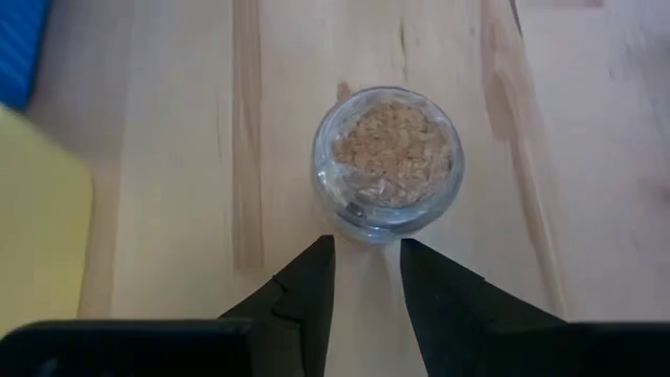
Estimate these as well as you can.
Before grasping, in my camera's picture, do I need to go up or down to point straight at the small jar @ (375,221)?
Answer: up
